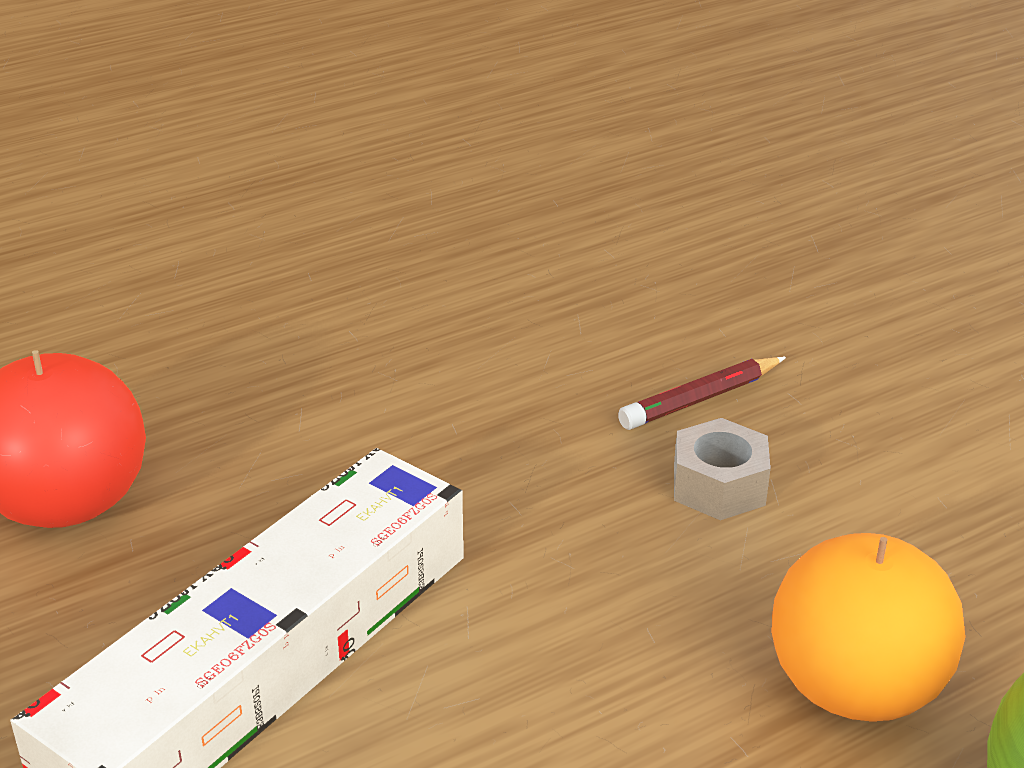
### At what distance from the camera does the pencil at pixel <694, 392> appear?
~699 millimetres

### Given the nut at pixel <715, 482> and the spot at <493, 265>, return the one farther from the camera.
The spot at <493, 265>

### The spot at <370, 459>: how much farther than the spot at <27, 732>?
~114 millimetres

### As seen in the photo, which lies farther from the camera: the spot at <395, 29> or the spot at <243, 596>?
The spot at <395, 29>

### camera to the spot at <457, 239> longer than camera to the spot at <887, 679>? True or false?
True

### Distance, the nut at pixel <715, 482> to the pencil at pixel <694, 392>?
~78 millimetres

